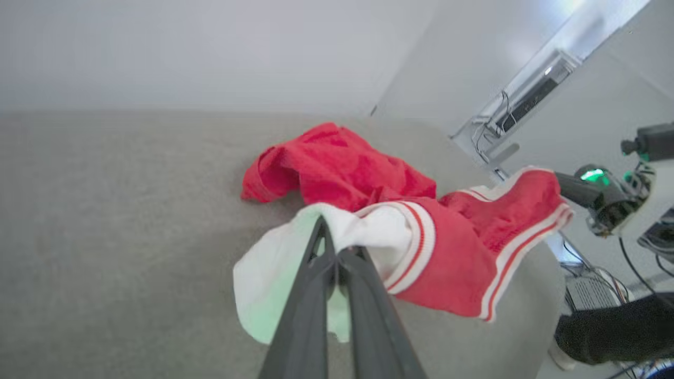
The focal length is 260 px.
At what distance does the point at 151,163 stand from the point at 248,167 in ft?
0.299

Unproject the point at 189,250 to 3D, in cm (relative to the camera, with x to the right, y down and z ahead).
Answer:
(-11.8, 5.6, 20.9)

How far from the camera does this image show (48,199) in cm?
19.1

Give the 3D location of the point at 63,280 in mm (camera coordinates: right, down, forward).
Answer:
(-181, 66, 164)

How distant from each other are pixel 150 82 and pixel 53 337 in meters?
0.353

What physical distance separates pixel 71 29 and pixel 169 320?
1.186ft

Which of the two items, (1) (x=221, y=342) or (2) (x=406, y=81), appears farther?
(2) (x=406, y=81)

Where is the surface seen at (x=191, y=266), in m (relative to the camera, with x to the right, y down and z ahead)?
(-0.112, 0.067, 0.202)

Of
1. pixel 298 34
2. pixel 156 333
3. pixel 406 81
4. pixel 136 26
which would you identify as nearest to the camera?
pixel 156 333

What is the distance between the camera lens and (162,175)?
9.58 inches

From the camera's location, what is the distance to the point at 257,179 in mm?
251

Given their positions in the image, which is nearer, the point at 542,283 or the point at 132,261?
the point at 132,261

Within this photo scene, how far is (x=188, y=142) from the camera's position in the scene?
28.3cm

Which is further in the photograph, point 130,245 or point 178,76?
point 178,76

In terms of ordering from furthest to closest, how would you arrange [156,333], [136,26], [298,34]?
[298,34] > [136,26] > [156,333]

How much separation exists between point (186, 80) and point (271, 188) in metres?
0.275

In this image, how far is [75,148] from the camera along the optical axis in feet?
0.749

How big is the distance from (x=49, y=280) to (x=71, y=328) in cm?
3.8

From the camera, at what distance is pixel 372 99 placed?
2.122ft

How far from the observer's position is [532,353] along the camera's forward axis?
0.309 m

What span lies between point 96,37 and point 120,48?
0.088ft

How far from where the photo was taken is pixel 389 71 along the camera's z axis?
1.971ft

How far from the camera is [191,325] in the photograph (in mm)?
178
